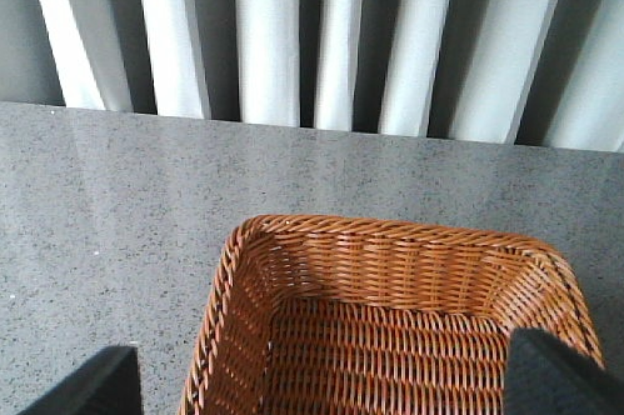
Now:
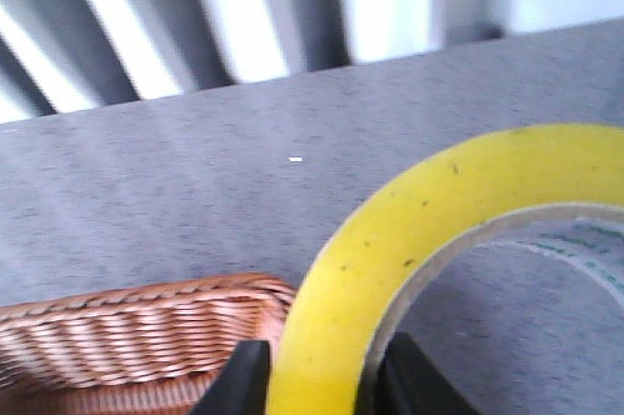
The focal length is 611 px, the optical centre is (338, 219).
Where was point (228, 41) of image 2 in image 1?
[463, 101]
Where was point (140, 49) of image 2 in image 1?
[400, 89]
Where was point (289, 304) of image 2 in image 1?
[554, 259]
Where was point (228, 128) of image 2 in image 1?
[448, 163]
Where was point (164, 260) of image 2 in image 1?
hidden
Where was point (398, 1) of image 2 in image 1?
[606, 98]
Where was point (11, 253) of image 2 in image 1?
[275, 208]
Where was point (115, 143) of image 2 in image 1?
[357, 155]
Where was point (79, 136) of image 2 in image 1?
[327, 145]
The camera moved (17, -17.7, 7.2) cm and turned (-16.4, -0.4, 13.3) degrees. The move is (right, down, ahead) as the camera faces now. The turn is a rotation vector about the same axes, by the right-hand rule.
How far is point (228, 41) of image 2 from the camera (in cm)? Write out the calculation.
Match in image 1: (463, 101)
Lens distortion: small
With the camera's turn undone = (463, 101) rotated by (16.4, 0.4, -13.3) degrees = (426, -126)
Shift in x = 426 - 228 = 198 px
Pixels from centre = 426 - 338 = 88 px
Depth = (focal length * move right - pixels from centre * move ahead) / shift = (611 * 17 - 88 * 7.2) / 198 = (10387 - 633.6) / 198 = 9753.4 / 198 = 49.3 cm
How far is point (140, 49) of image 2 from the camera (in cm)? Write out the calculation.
Match in image 1: (400, 89)
Lens distortion: small
With the camera's turn undone = (400, 89) rotated by (16.4, 0.4, -13.3) degrees = (355, -123)
Shift in x = 355 - 140 = 215 px
Pixels from centre = 355 - 338 = 17 px
Depth = (focal length * move right - pixels from centre * move ahead) / shift = (611 * 17 - 17 * 7.2) / 215 = (10387 - 122.4) / 215 = 10264.6 / 215 = 47.7 cm
